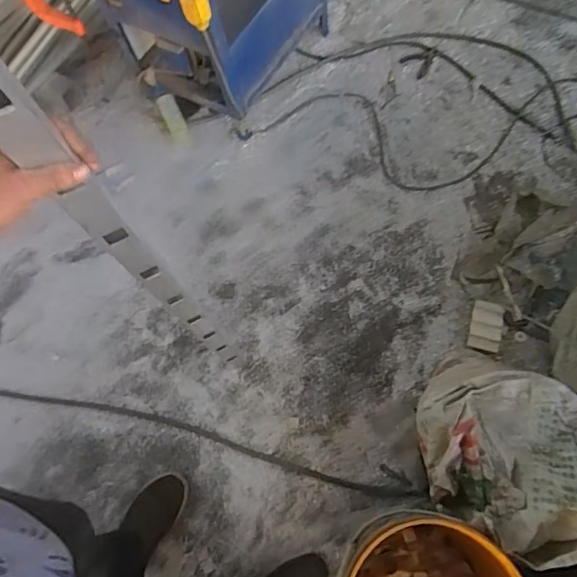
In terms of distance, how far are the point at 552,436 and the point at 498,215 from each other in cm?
60.8

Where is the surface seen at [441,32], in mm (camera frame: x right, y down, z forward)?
(488, -819, 1572)

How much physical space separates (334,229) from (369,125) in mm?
371

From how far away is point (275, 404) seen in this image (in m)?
1.232

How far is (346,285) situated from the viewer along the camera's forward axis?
1324 mm

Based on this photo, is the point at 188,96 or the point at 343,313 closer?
the point at 343,313

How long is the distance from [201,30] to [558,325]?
105.5cm

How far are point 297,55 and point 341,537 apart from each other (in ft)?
4.382

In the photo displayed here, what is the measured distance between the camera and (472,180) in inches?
54.60

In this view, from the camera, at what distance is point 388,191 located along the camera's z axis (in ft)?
4.611

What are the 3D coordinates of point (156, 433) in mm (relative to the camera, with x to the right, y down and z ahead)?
(-321, 352, 1234)

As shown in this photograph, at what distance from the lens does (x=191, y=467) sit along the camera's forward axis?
1199 millimetres

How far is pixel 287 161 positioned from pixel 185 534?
1010 mm

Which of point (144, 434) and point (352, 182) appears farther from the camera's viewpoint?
point (352, 182)

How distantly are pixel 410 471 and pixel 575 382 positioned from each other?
0.405 meters

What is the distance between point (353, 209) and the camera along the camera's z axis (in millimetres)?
1396

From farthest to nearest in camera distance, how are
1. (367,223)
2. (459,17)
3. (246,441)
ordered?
(459,17)
(367,223)
(246,441)

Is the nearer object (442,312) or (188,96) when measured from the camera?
(442,312)

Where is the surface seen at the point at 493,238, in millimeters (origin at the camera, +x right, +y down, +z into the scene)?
(540, -132, 1302)

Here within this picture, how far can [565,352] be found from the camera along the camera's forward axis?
1.098m

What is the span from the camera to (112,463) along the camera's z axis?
1216 mm

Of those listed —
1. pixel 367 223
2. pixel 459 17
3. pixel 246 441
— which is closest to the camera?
pixel 246 441

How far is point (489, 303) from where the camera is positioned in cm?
122.4
